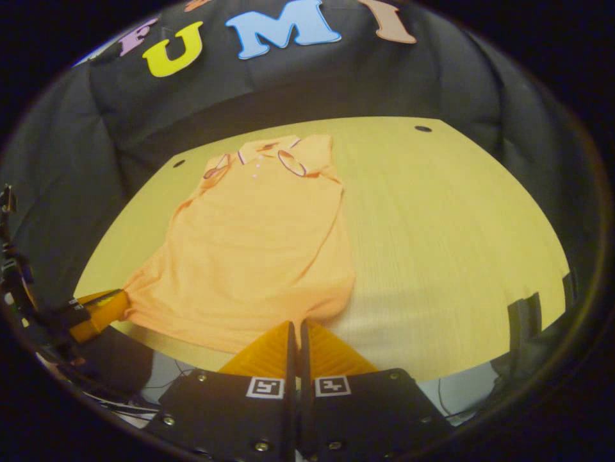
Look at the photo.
1. depth of pixel (270,231)
[A] 8 cm [B] 28 cm [C] 15 cm [D] 53 cm
B
2. depth of pixel (400,274)
[A] 39 cm [B] 75 cm [C] 143 cm [D] 21 cm
D
3. depth of pixel (185,193)
[A] 42 cm [B] 26 cm
A
4. depth of pixel (313,220)
[A] 56 cm [B] 113 cm [C] 28 cm
C
